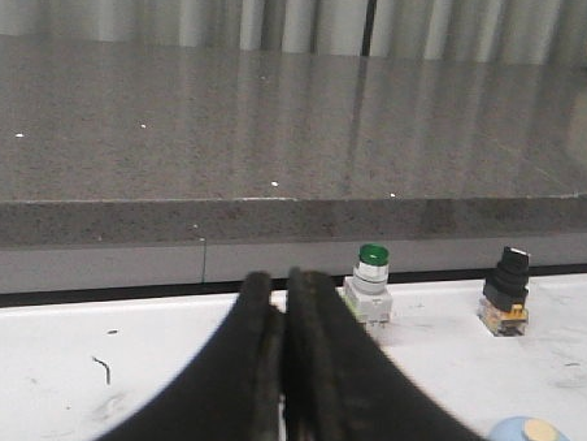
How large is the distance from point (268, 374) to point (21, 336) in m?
0.464

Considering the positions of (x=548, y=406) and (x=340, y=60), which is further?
(x=340, y=60)

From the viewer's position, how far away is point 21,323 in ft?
1.695

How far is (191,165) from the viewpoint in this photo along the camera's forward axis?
0.600 m

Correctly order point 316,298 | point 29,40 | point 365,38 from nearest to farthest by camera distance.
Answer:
1. point 316,298
2. point 29,40
3. point 365,38

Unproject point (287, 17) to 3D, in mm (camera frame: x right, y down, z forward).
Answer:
(-11, -370, 1140)

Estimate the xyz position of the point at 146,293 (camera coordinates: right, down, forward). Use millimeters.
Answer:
(-132, 64, 575)

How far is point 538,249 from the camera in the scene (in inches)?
26.51

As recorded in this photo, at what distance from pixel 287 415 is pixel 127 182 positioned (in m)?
0.469

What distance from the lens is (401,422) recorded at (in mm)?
73

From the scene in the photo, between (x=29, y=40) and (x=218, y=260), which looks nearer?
(x=218, y=260)

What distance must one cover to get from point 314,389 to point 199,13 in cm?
108.7

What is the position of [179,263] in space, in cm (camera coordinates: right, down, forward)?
(-10.1, 3.8, 56.9)

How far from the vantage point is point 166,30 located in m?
1.106

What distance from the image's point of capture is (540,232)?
0.647 m

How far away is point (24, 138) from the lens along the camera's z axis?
24.41 inches

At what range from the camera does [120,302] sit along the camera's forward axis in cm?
55.7

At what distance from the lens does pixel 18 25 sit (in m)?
1.033

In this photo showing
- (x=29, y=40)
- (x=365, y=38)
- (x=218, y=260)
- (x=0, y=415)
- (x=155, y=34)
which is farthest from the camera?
(x=365, y=38)

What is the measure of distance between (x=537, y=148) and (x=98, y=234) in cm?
52.0

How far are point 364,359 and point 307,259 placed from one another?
0.510m

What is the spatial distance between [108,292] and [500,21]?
996 millimetres

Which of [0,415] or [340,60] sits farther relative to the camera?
[340,60]
